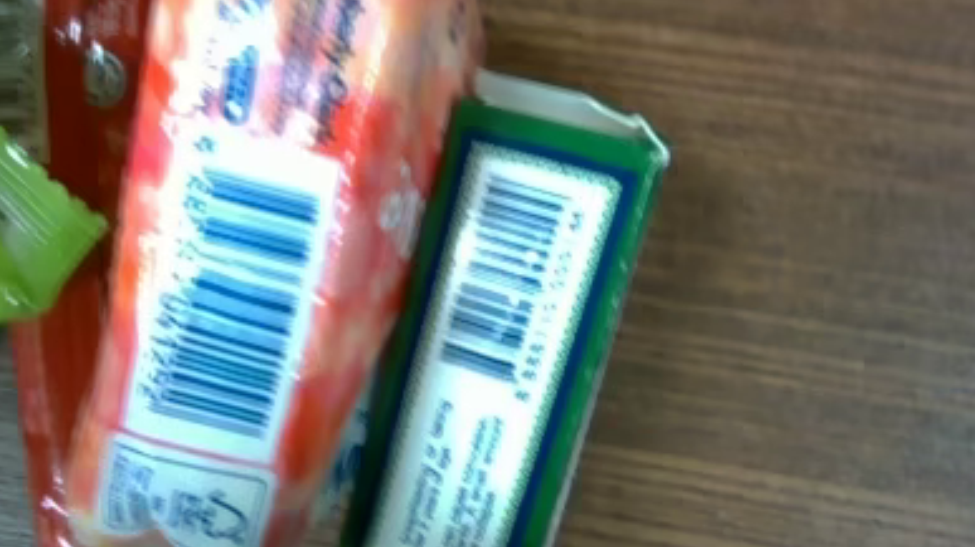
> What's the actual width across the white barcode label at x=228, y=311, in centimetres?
1.6
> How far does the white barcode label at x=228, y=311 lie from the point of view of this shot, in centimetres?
8.0
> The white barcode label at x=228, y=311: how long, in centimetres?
3.1
